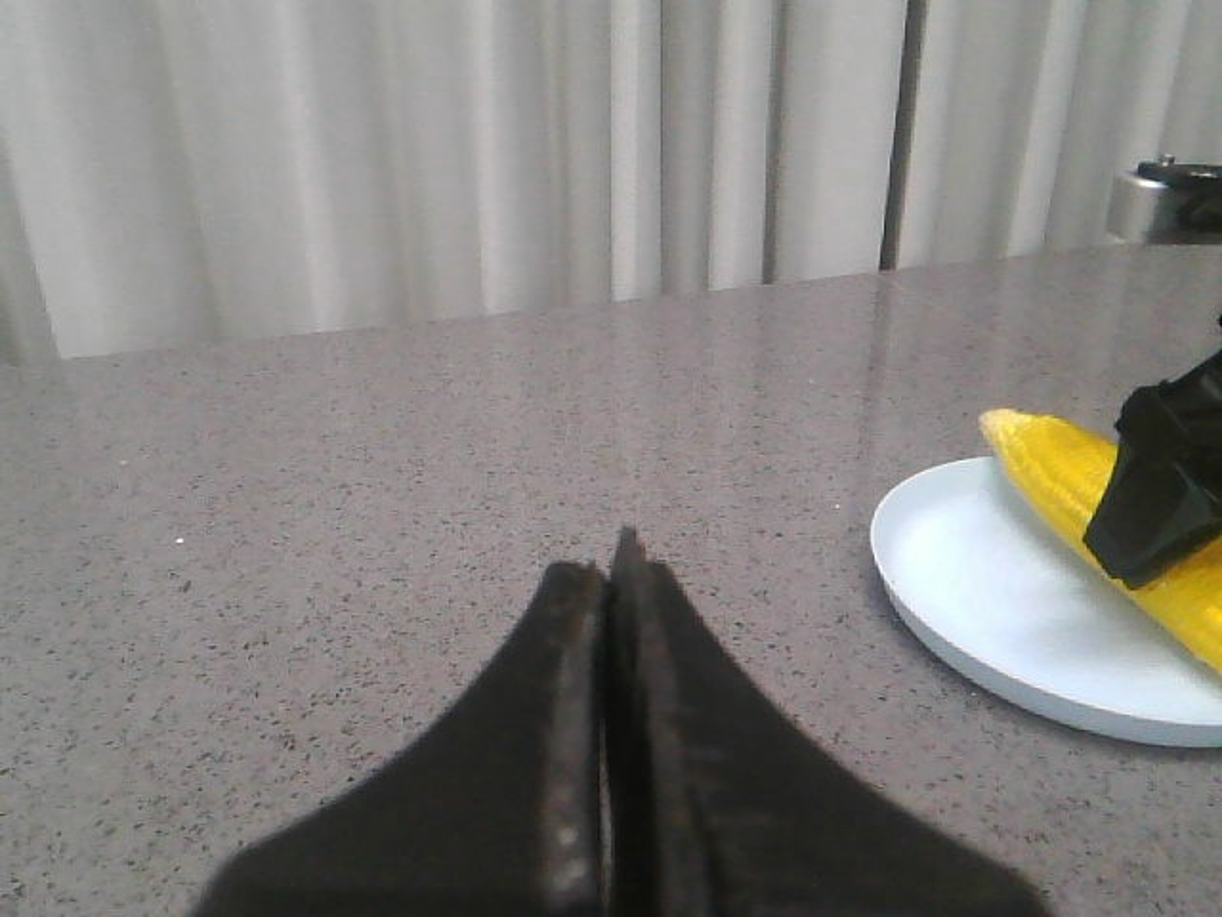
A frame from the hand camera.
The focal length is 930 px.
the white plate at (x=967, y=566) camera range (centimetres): 41
